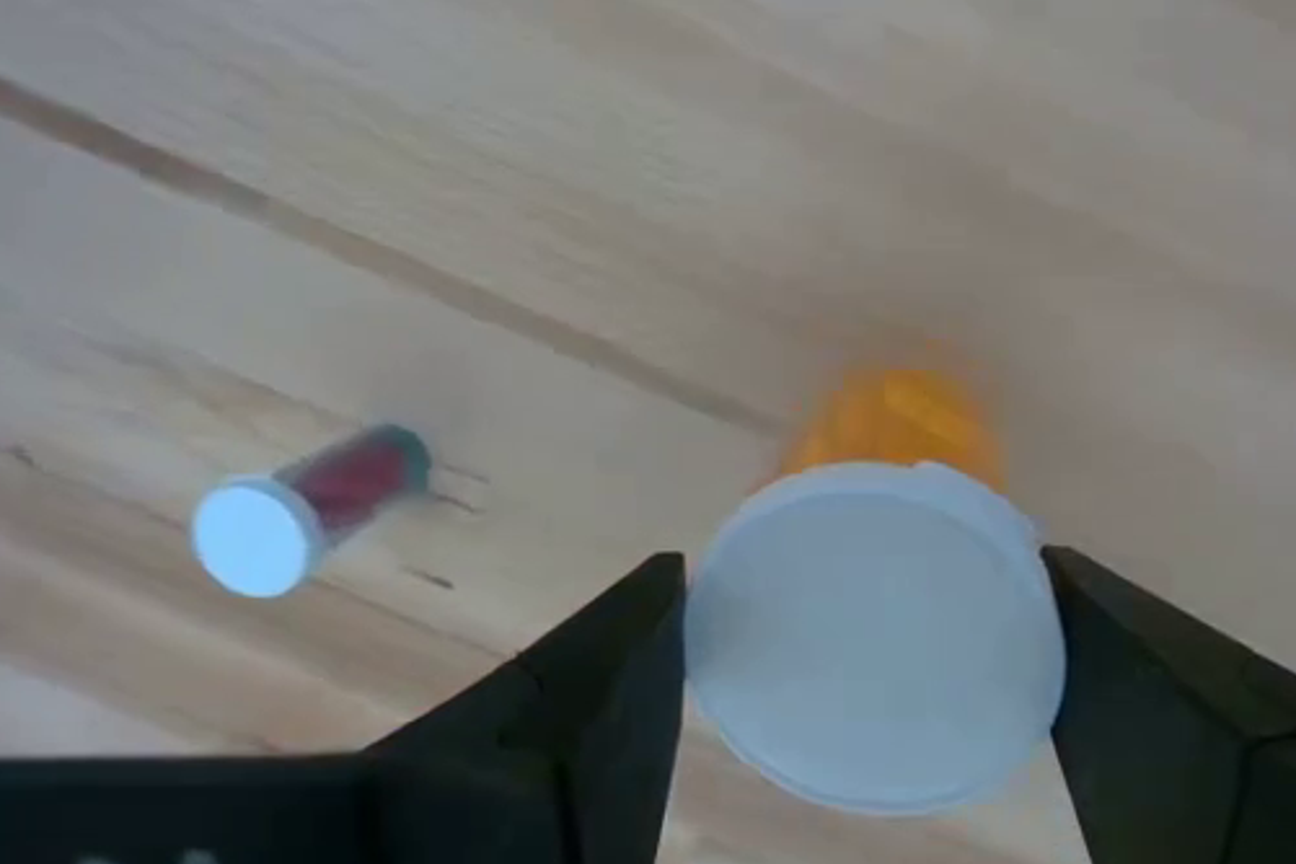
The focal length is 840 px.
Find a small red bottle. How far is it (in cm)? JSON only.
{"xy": [309, 505], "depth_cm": 18.8}
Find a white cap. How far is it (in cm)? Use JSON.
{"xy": [875, 635], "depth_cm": 9.9}
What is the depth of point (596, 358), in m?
0.229
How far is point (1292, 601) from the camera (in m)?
0.185
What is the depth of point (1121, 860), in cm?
7.9
